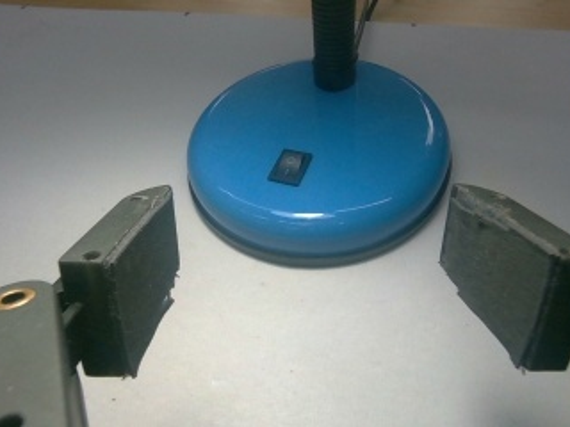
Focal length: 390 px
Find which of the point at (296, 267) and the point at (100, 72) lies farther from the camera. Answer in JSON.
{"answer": "point at (100, 72)"}
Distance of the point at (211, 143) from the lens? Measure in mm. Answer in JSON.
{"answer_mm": 204}
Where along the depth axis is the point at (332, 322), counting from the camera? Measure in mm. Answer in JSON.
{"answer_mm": 164}
